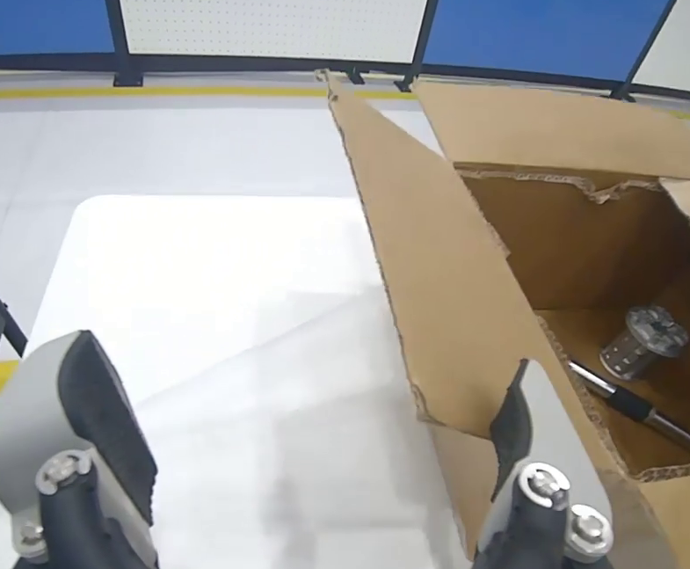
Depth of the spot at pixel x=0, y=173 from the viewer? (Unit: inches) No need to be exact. 59 in.
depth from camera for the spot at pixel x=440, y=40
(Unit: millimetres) 2397 mm.
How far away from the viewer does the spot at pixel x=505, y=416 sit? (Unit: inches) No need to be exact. 4 in.
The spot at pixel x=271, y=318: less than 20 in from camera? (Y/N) Y.
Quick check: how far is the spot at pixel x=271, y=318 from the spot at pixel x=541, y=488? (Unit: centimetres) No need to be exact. 34 cm.
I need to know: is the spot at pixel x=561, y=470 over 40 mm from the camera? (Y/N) Y.
